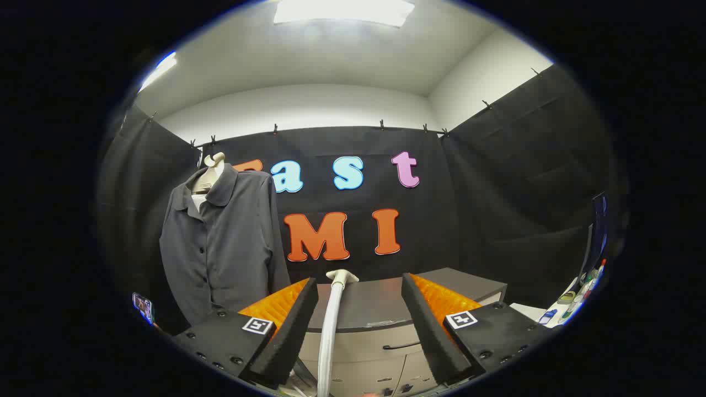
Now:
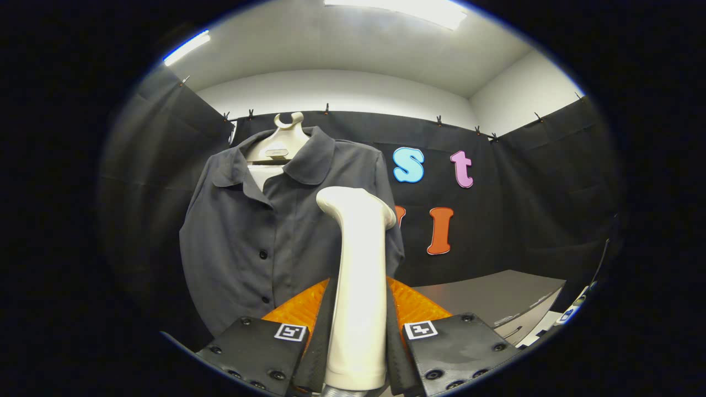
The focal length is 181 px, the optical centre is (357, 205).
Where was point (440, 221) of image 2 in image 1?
[384, 222]
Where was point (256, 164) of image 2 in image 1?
[196, 194]
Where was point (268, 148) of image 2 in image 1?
[201, 182]
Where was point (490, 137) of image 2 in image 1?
[440, 133]
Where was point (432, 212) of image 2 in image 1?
[375, 214]
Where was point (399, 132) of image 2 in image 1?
[340, 143]
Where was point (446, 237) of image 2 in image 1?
[394, 237]
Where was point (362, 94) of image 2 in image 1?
[313, 108]
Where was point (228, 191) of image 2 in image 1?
[182, 212]
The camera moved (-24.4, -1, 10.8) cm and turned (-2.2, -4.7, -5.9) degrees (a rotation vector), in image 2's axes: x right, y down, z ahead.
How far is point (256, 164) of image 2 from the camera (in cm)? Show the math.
Match in image 1: (196, 194)
Lens distortion: too large to triangulate
Estimated depth: about 32.5 cm
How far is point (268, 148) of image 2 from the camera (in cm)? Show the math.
Match in image 1: (201, 182)
Lens distortion: too large to triangulate
Estimated depth: about 33.4 cm
